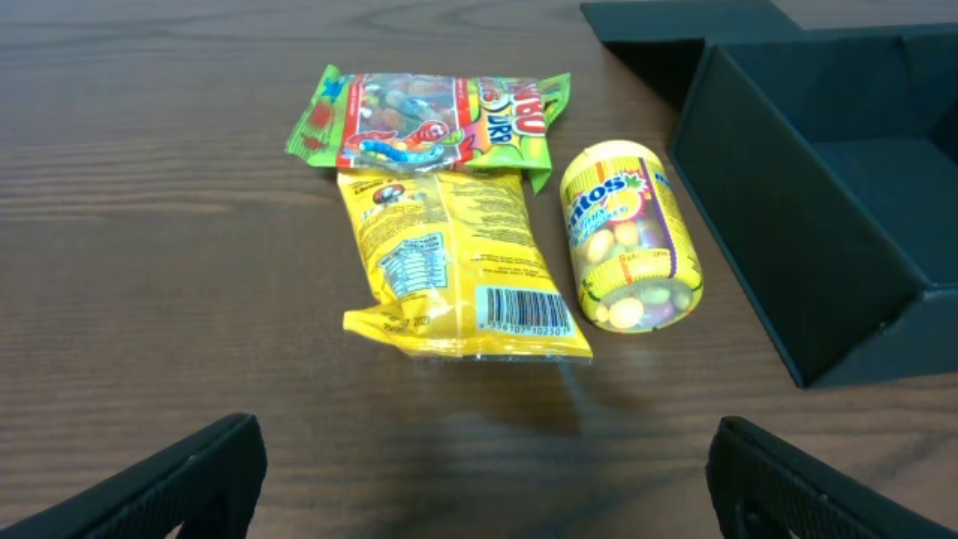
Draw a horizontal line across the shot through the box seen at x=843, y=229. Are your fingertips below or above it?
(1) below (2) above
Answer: (1) below
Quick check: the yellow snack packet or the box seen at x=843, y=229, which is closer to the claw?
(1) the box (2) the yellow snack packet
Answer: (2) the yellow snack packet
